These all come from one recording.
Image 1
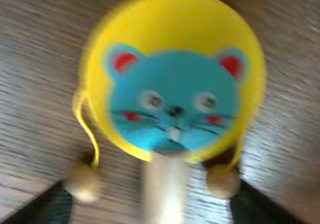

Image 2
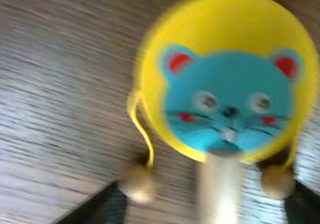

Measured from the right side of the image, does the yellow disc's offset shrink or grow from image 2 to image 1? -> grow
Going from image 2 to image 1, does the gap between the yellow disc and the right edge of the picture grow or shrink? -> grow
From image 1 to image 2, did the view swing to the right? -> no
